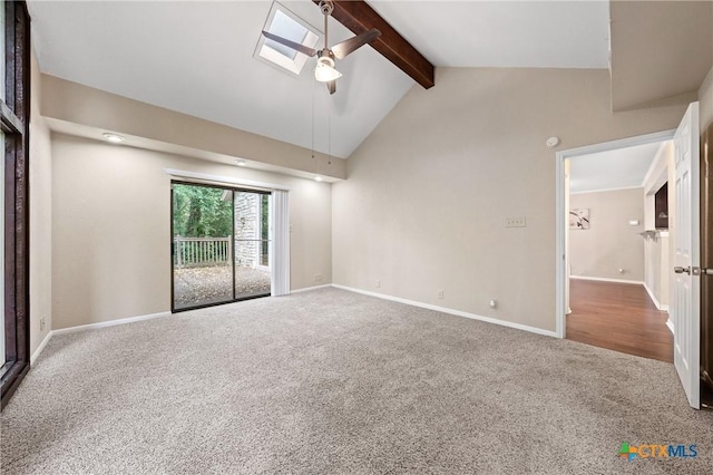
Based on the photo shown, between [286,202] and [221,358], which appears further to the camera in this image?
[286,202]

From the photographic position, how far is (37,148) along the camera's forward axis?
2.75 metres

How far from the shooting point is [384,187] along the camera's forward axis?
512 centimetres

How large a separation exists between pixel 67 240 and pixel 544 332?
5930mm

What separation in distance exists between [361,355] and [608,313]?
4.08 meters

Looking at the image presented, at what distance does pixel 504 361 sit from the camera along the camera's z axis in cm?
257

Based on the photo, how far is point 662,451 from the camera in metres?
1.52

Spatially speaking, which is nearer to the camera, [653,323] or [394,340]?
[394,340]

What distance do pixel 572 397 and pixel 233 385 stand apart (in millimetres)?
2580

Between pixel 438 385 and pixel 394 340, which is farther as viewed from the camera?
pixel 394 340

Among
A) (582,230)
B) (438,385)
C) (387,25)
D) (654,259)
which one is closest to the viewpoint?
(438,385)

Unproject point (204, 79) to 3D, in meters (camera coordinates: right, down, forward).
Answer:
(-1.95, -2.02, 3.48)

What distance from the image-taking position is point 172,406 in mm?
1905

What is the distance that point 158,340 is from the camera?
3111 millimetres

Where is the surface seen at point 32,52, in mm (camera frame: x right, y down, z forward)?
(-3185, -1815, 2672)

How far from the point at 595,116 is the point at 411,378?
3351 mm

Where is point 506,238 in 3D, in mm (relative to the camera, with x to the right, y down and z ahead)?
(1985, 7, 3596)

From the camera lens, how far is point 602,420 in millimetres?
1745

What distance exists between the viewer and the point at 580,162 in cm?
545

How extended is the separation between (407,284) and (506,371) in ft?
7.99

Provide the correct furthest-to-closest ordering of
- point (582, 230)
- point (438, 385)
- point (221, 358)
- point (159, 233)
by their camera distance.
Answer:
point (582, 230)
point (159, 233)
point (221, 358)
point (438, 385)

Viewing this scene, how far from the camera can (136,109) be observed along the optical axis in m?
3.45

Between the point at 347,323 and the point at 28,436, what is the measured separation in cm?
276
